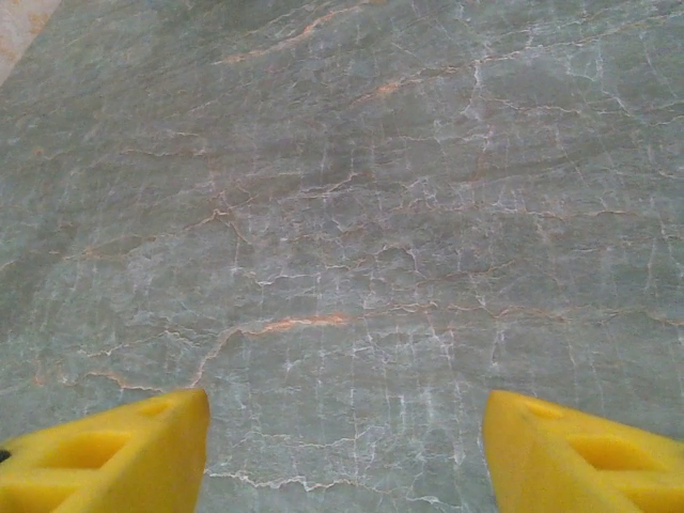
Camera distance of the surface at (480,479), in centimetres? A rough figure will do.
About 18 centimetres.
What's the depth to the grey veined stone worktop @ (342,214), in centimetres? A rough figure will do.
About 27 centimetres.
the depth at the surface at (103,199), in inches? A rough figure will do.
About 14 inches.
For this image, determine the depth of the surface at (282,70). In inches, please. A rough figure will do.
About 14 inches.
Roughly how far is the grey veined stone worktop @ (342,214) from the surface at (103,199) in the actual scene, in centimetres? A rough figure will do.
About 23 centimetres.
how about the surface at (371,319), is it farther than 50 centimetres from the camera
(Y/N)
N.
